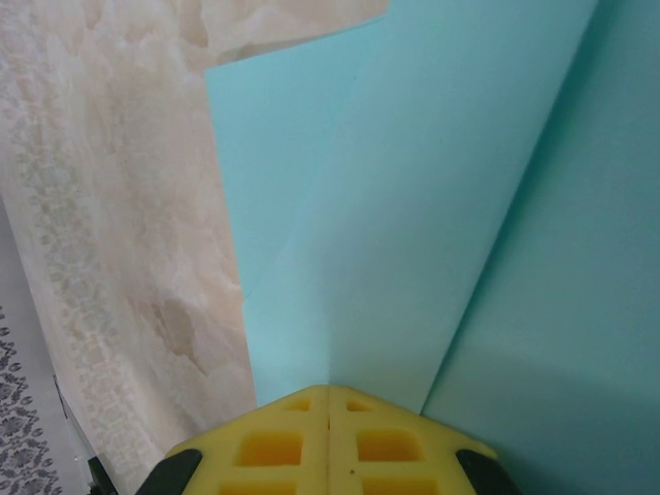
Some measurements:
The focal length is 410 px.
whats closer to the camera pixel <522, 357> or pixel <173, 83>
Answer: Pretty sure it's pixel <522, 357>.
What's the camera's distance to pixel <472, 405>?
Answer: Looks like 6.6 centimeters.
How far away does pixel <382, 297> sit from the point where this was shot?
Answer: I'd say 7.5 centimeters.
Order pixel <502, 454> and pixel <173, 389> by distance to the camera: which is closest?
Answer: Looks like pixel <502, 454>.
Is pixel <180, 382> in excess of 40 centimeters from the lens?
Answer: no
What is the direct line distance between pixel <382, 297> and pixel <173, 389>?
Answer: Estimated: 14.2 centimeters.
